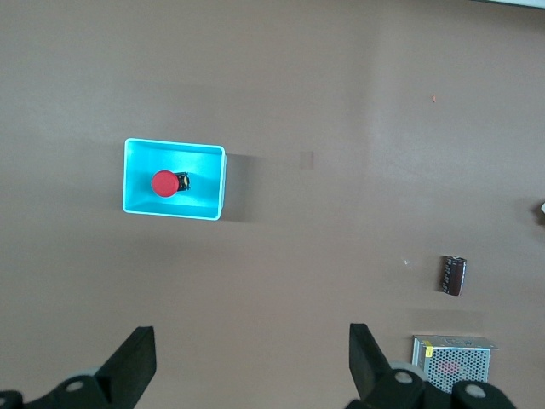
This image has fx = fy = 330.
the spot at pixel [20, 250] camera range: 56 cm.
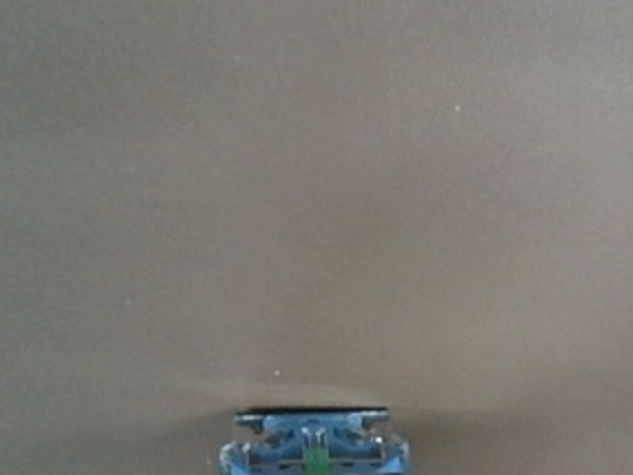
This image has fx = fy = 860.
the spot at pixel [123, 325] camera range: 18 cm.
